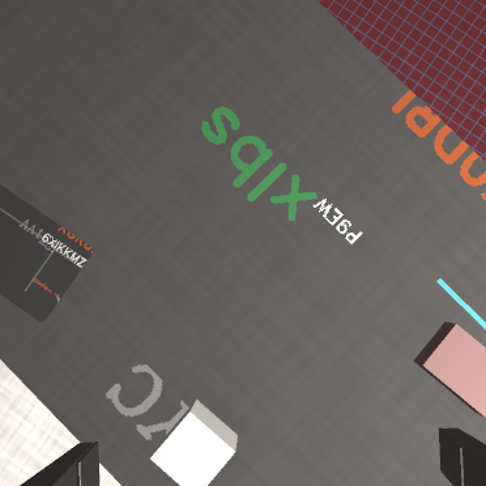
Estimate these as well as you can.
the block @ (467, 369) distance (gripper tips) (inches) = 6.9
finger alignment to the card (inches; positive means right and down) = [-6.0, -2.7]
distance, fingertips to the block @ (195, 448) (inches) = 5.1
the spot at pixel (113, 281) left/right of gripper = left
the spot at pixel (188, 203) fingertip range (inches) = 7.4
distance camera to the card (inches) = 12.7
